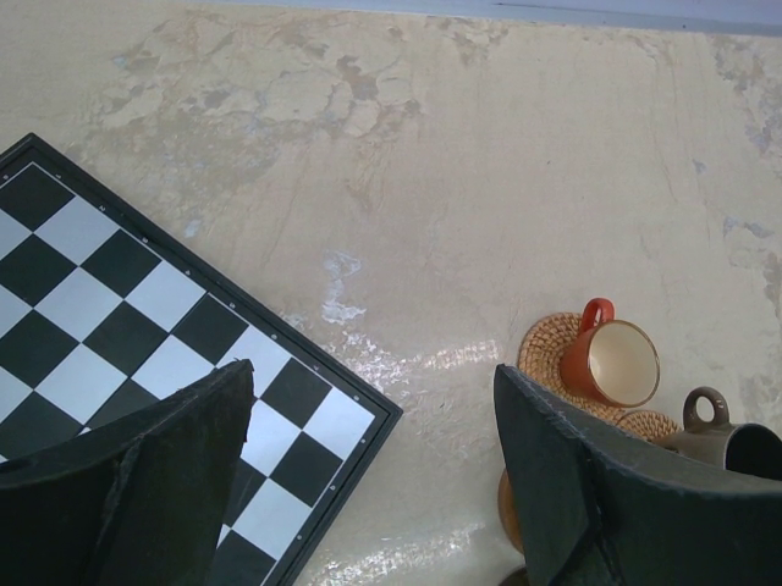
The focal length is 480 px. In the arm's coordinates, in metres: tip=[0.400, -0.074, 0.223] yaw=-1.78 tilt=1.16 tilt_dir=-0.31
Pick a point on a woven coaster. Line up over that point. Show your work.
Woven coaster: pixel (546, 341)
Spot straight below the gripper: (315, 414)
Offset right in the picture ≈ 0.190 m
Offset up in the picture ≈ 0.065 m
Picture right, in the arm's axes = (cos(yaw), sin(yaw)) = (cos(-1.78), sin(-1.78)) = (-0.208, -0.978)
Picture up, in the arm's axes = (-sin(yaw), cos(yaw)) = (0.978, -0.208)
Move = offset right × picture right + offset up × picture up = 0.190 × (-0.208, -0.978) + 0.065 × (0.978, -0.208) = (0.024, -0.199) m
New position = tip + move = (0.400, -0.074) + (0.024, -0.199) = (0.424, -0.273) m
Distance to move = √(0.024² + (-0.199)²) = 0.200 m
Lined up before moving (within 0.02 m)? 0.200 ≥ 0.02, so no
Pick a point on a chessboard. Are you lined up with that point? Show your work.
Chessboard: pixel (117, 318)
Spot straight below the gripper: (315, 414)
Offset right in the picture ≈ -0.129 m
Offset up in the picture ≈ 0.057 m
Picture right, in the arm's axes = (cos(yaw), sin(yaw)) = (cos(-1.78), sin(-1.78)) = (-0.208, -0.978)
Picture up, in the arm's axes = (-sin(yaw), cos(yaw)) = (0.978, -0.208)
Move = offset right × picture right + offset up × picture up = -0.129 × (-0.208, -0.978) + 0.057 × (0.978, -0.208) = (0.083, 0.114) m
New position = tip + move = (0.400, -0.074) + (0.083, 0.114) = (0.483, 0.040) m
Distance to move = √(0.083² + 0.114²) = 0.141 m
Lined up (within 0.02 m)? 0.141 ≥ 0.02, so no
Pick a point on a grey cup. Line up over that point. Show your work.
Grey cup: pixel (748, 448)
Spot straight below the gripper: (315, 414)
Offset right in the picture ≈ 0.305 m
Offset up in the picture ≈ -0.022 m
Picture right, in the arm's axes = (cos(yaw), sin(yaw)) = (cos(-1.78), sin(-1.78)) = (-0.208, -0.978)
Picture up, in the arm's axes = (-sin(yaw), cos(yaw)) = (0.978, -0.208)
Move = offset right × picture right + offset up × picture up = 0.305 × (-0.208, -0.978) + (-0.022) × (0.978, -0.208) = (-0.085, -0.294) m
New position = tip + move = (0.400, -0.074) + (-0.085, -0.294) = (0.315, -0.368) m
Distance to move = √((-0.085)² + (-0.294)²) = 0.306 m
Lined up before moving (within 0.02 m)? 0.306 ≥ 0.02, so no
